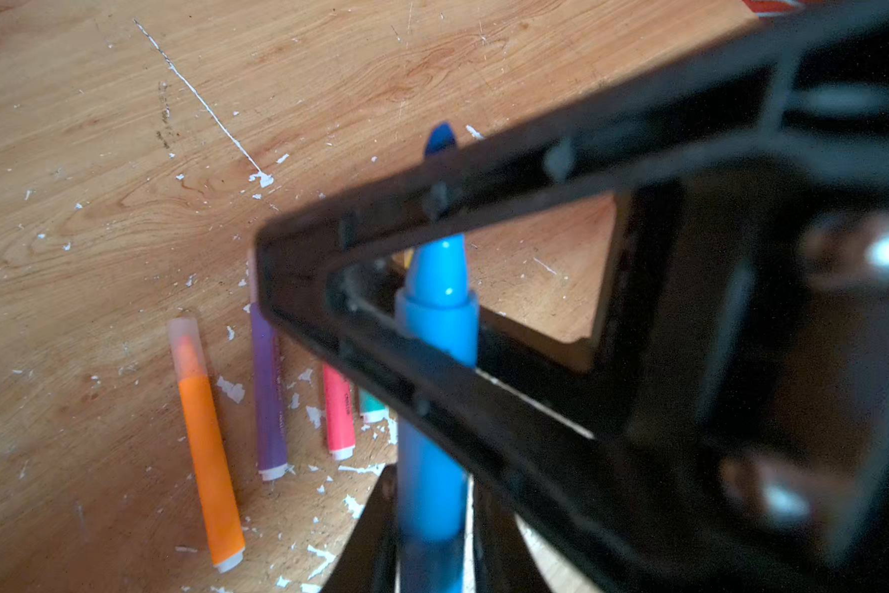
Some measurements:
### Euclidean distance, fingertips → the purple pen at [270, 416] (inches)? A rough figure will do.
Approximately 6 in.

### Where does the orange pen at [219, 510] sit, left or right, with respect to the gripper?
Left.

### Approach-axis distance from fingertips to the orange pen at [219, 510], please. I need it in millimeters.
Approximately 54 mm.

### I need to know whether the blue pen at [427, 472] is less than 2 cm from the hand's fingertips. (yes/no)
No.

